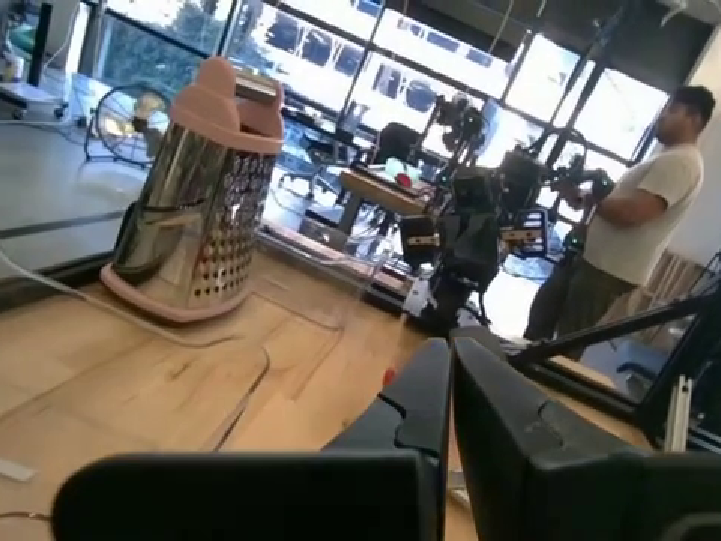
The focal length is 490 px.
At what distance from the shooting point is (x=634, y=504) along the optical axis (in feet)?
0.116

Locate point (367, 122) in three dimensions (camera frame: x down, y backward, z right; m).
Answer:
(-1.380, -4.570, 0.072)

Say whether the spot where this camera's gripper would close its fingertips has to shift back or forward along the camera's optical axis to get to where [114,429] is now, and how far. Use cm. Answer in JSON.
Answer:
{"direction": "forward", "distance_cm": 25.3}

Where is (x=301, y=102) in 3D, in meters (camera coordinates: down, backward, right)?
(-1.563, -4.625, -0.543)

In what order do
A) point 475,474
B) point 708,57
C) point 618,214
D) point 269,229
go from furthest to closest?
point 708,57 → point 618,214 → point 269,229 → point 475,474

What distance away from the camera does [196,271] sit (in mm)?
501

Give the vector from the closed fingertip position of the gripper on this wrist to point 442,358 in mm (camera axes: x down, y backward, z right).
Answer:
(-4, 18, -5)

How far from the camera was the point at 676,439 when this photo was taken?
0.647 m

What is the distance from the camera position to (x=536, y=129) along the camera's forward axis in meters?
4.317

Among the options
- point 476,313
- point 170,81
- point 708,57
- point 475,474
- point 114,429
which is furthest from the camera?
point 170,81

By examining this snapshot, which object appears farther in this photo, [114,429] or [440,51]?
[440,51]

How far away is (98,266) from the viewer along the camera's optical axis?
1.718 ft

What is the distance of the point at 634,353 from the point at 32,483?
263.3 cm

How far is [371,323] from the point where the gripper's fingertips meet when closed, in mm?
601

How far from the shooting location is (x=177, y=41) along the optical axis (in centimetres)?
467.3

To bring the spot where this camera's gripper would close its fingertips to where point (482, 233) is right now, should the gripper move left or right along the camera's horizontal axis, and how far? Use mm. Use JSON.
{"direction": "right", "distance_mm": 127}

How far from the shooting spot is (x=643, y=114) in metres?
4.200

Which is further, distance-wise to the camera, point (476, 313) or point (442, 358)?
point (476, 313)

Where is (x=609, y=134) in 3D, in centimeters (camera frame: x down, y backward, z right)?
(-125.8, -429.4, 229.8)

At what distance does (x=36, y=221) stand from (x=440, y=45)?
3.457 m

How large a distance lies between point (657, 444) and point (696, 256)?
14.530 ft

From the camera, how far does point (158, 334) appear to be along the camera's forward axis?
1.600 feet

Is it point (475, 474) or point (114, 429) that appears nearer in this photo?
point (475, 474)

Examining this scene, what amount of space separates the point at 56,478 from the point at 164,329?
20.0cm

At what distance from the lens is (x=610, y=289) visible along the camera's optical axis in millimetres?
2066

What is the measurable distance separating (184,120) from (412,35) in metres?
4.430

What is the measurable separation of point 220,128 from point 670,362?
699mm
